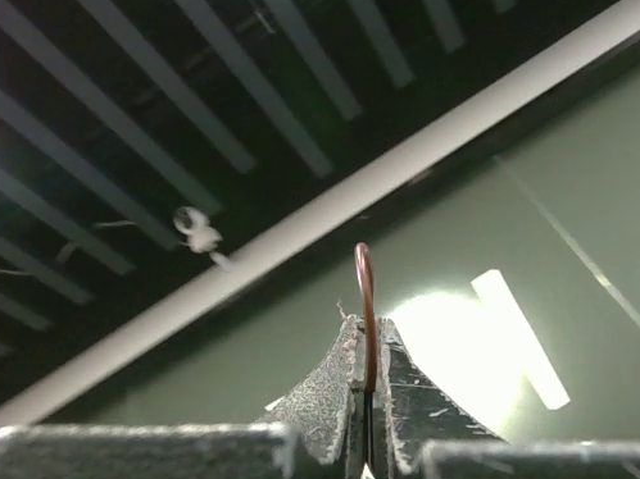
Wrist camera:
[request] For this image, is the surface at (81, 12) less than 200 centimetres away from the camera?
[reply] yes
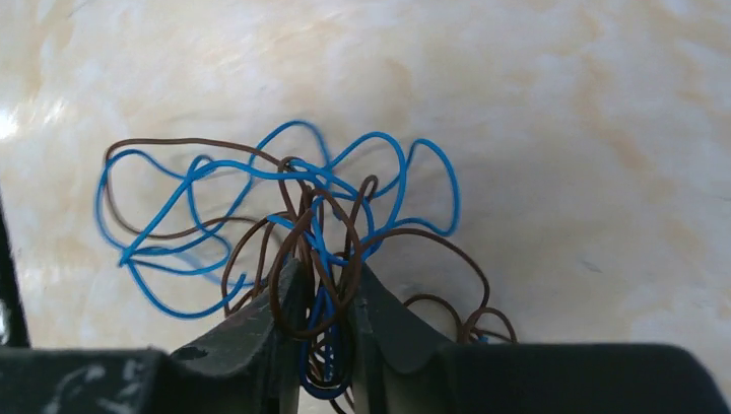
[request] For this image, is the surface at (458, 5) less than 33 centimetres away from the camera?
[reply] yes
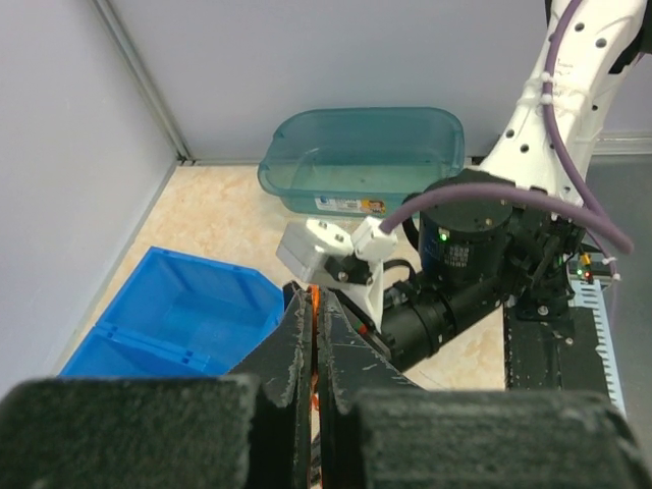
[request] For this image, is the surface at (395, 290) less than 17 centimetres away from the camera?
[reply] no
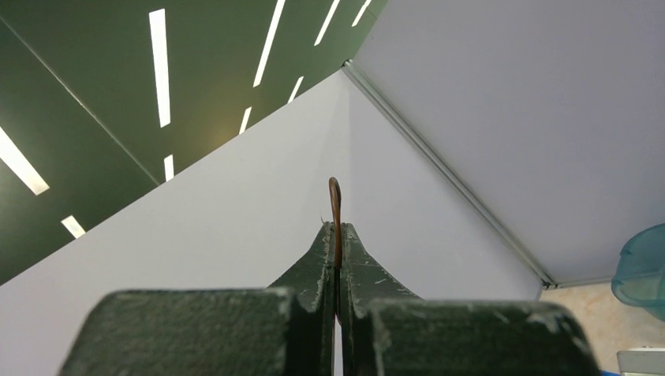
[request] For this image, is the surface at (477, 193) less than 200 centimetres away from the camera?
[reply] yes
